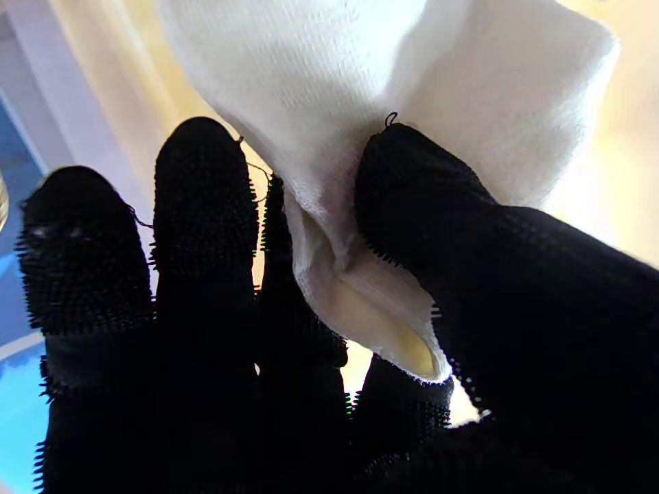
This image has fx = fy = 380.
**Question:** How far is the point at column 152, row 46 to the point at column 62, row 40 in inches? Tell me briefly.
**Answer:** I'd say 2.9 inches.

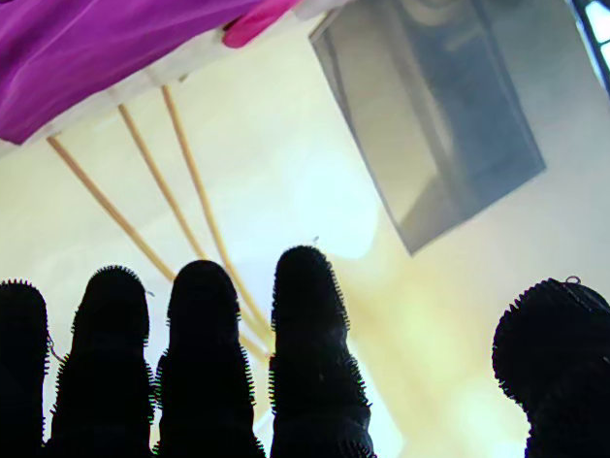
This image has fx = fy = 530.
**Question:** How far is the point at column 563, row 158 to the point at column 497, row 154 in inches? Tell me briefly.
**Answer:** I'd say 6.2 inches.

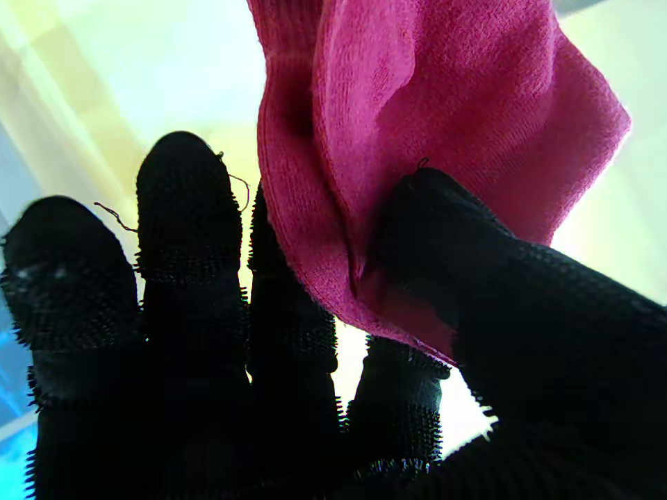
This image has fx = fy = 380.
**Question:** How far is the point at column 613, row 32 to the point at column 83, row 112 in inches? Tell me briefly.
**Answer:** I'd say 33.0 inches.

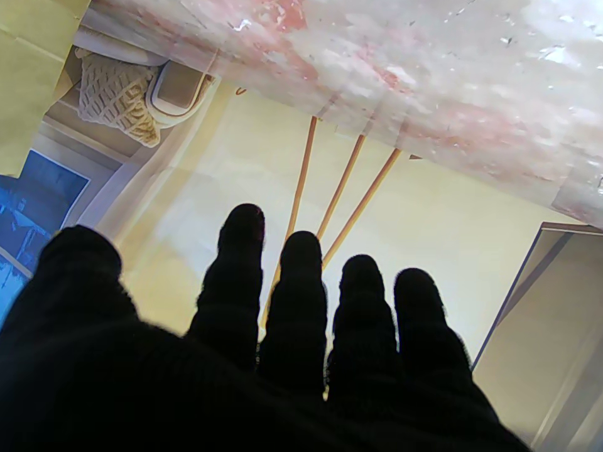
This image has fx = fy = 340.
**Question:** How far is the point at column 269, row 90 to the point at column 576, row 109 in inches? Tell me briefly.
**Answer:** I'd say 18.2 inches.

